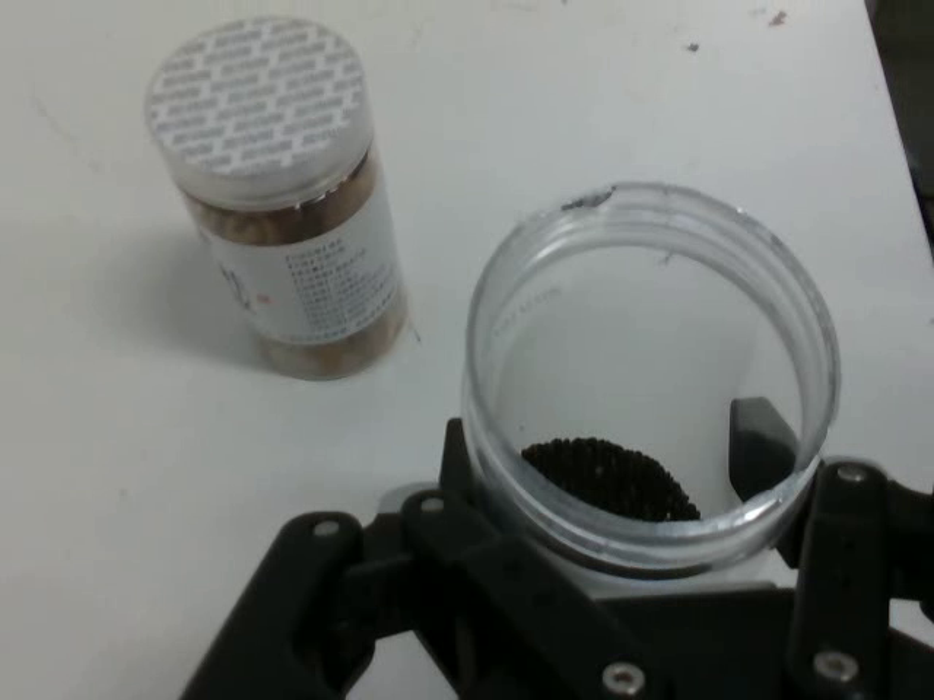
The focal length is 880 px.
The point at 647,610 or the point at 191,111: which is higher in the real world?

the point at 647,610

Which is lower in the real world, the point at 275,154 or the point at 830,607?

the point at 275,154

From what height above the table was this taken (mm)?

299 mm

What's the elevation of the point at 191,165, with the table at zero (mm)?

117 mm

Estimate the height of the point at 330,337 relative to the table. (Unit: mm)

31 mm

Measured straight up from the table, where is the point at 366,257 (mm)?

64 mm

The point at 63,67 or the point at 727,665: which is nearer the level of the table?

the point at 63,67

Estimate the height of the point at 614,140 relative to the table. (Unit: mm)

0 mm

